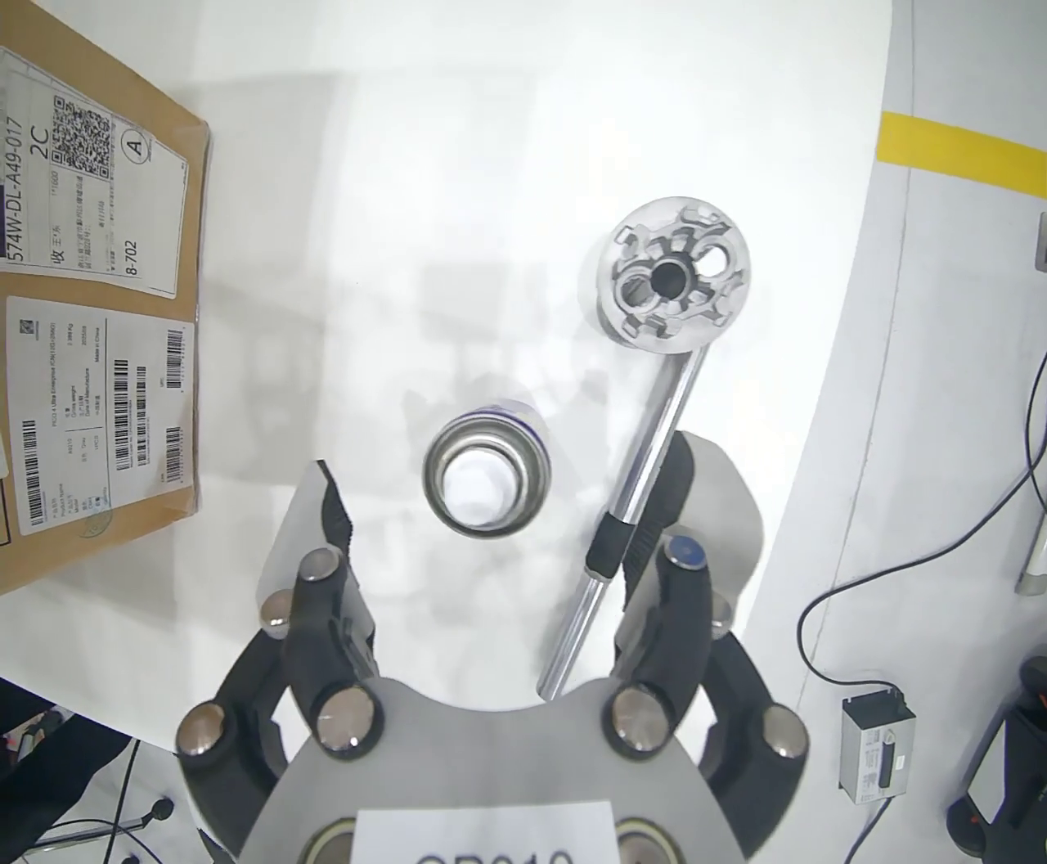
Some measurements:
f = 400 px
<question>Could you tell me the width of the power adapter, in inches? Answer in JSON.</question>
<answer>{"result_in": 6}</answer>
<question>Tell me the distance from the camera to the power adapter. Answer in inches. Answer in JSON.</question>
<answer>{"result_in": 29}</answer>
